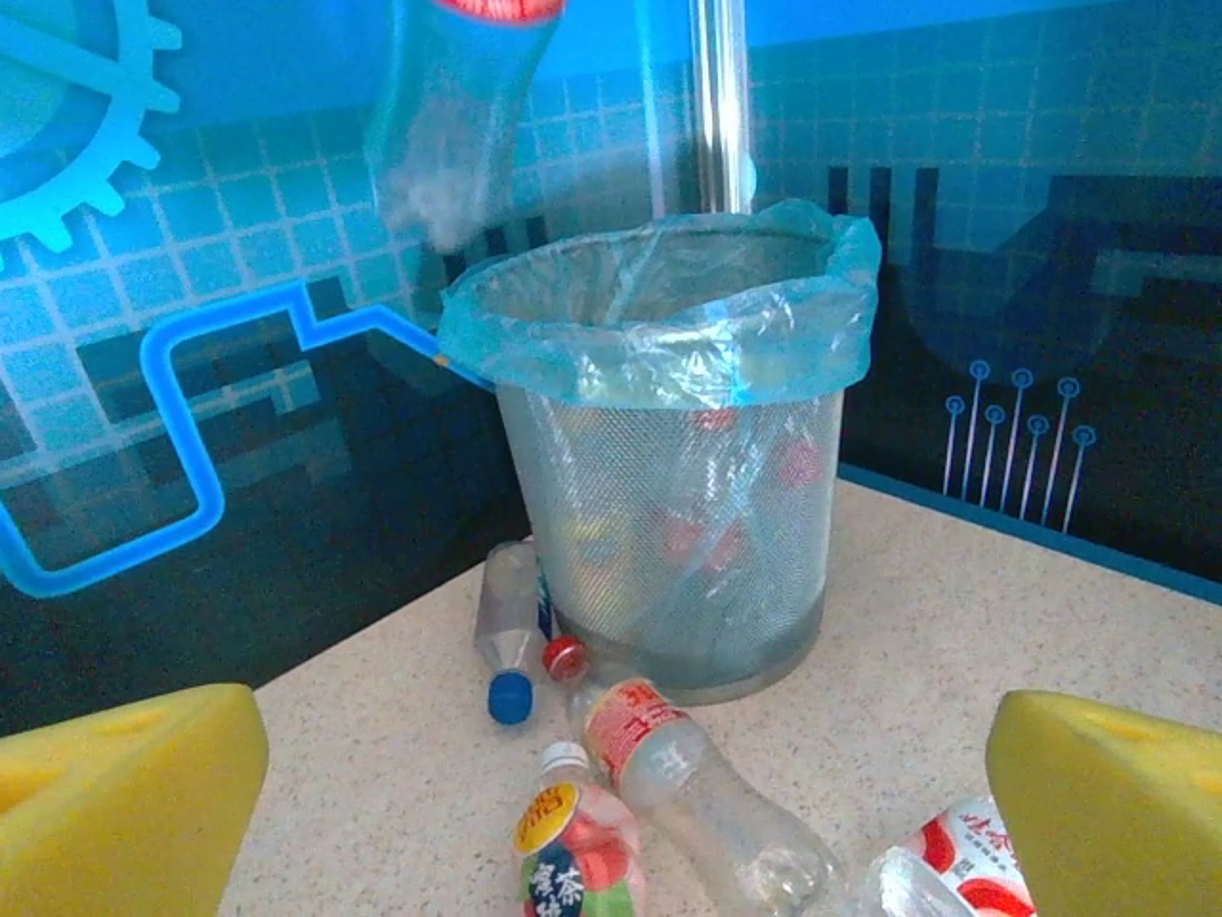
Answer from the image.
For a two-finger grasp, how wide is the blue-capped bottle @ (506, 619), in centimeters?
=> About 5.0 cm.
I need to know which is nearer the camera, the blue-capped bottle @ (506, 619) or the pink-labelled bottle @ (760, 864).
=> The pink-labelled bottle.
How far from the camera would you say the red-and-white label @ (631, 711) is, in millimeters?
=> About 445 mm.
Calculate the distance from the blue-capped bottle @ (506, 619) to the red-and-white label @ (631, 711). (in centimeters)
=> About 14.0 cm.
